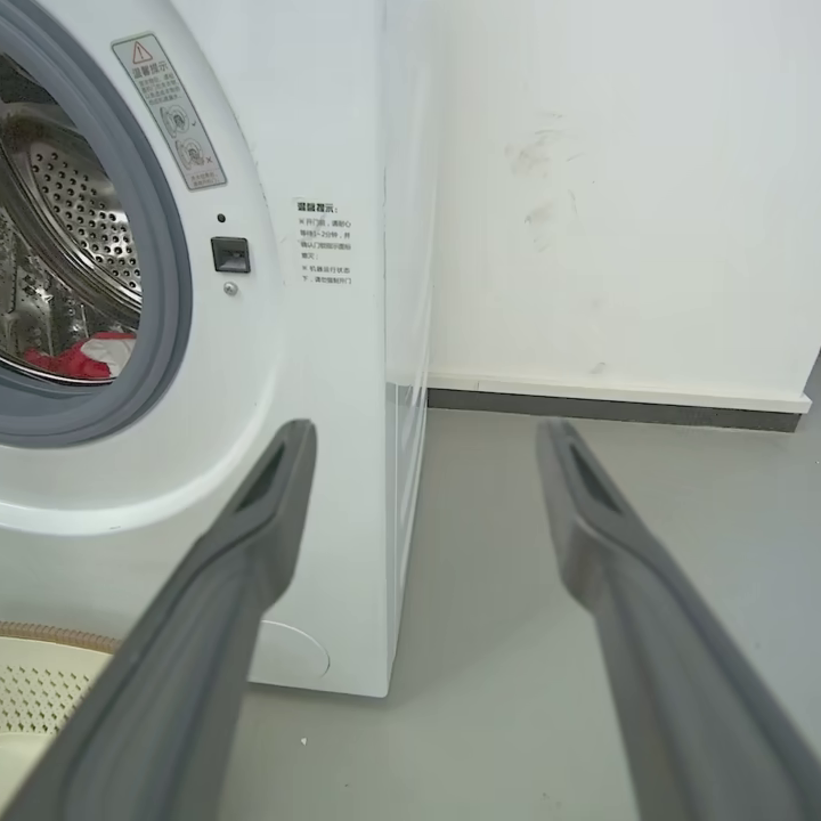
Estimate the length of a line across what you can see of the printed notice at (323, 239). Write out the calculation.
True span ~ 4.8 cm
Edges: (323, 201), (323, 285)
Apparent span = 285 - 201 = 84 px
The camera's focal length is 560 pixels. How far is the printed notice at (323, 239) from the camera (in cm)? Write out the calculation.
Depth = focal length * true span / apparent span = 560 * 4.8 / 84 = 32.0 cm
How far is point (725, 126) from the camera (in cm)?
78.1
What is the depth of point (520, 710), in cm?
59.4
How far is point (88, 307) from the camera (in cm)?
78.5
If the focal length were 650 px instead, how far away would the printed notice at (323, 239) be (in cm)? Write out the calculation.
Depth = focal length * true span / apparent span = 650 * 4.8 / 84 = 37.1 cm
